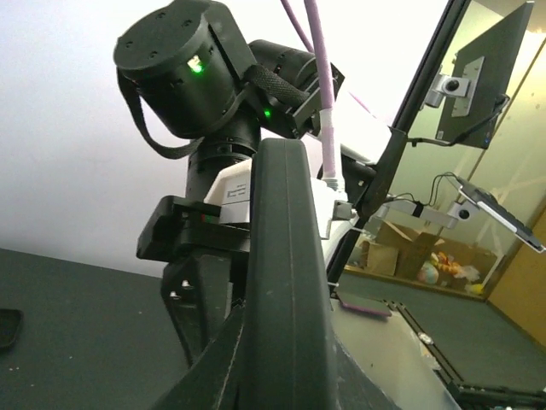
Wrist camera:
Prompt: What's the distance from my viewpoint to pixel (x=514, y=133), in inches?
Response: 107.8 inches.

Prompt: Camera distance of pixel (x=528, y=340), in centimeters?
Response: 278.7 centimeters.

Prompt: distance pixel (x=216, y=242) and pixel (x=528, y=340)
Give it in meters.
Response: 3.566 meters.

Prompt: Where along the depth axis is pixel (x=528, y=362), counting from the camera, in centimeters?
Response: 242.2 centimeters.

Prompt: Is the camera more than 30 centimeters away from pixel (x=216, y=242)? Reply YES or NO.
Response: NO.

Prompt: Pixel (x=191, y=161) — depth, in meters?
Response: 0.243 meters.

